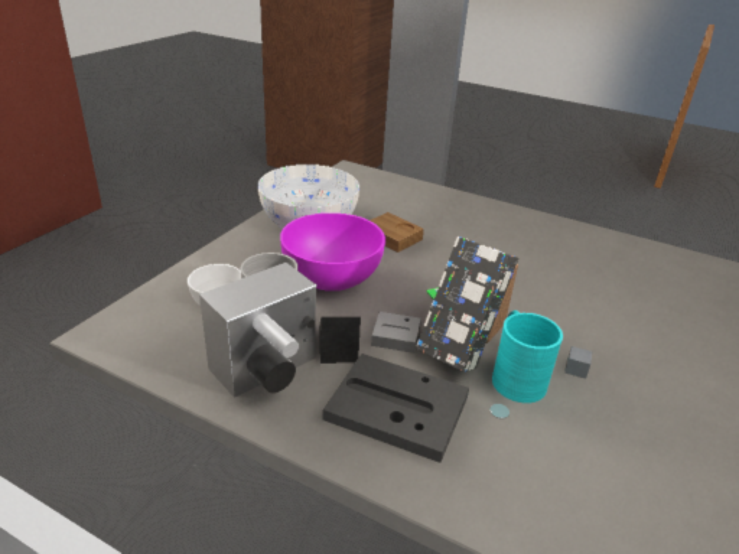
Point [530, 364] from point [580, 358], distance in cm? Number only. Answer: 11.0
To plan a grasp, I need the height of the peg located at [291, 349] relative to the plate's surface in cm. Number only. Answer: 6.3
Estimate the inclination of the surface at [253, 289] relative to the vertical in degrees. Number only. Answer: 90
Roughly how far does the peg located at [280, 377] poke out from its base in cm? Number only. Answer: 4.0
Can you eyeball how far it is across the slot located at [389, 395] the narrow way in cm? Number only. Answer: 2.0
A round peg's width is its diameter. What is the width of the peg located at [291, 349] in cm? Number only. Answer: 2.1
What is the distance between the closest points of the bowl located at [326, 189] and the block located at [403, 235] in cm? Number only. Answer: 2.6
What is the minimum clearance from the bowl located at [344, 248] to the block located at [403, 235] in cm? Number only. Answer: 7.3
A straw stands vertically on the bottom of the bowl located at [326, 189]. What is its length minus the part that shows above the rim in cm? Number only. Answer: 7.6
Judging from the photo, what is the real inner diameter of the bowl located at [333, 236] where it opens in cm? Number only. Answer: 15.2
